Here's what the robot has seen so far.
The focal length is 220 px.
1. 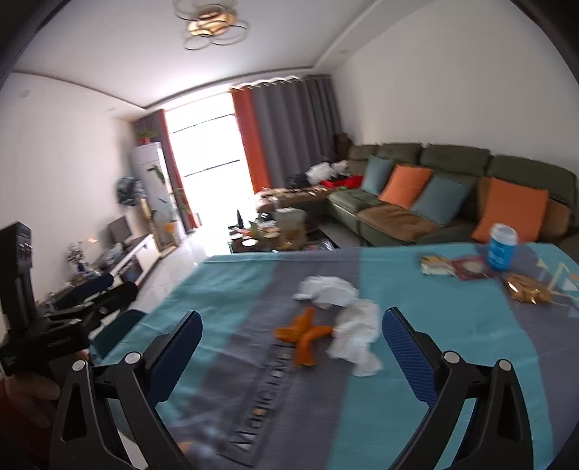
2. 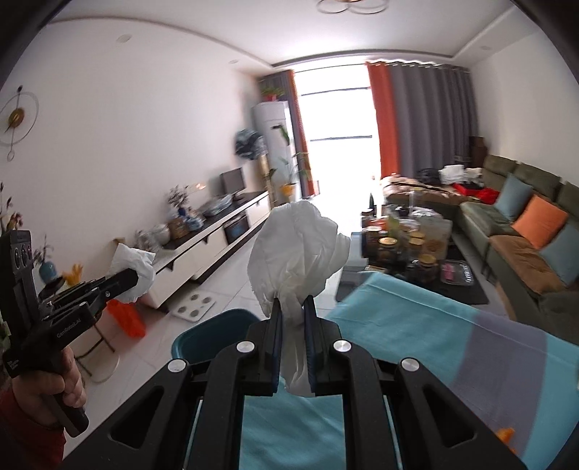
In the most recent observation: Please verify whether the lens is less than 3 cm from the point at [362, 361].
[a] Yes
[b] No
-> b
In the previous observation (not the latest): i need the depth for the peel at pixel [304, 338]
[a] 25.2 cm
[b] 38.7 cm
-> a
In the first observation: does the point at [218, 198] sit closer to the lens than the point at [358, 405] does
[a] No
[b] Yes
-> a
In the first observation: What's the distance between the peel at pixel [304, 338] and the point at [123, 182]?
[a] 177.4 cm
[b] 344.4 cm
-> b
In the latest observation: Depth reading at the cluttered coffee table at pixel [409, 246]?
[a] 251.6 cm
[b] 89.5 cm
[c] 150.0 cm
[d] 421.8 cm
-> b
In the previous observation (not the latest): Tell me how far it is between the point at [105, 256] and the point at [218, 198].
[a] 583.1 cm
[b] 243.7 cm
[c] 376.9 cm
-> b
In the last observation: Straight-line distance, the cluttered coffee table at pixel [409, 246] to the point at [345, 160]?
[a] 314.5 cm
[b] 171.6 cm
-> a
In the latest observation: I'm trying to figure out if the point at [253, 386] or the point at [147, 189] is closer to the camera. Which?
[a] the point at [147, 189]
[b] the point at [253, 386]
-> b
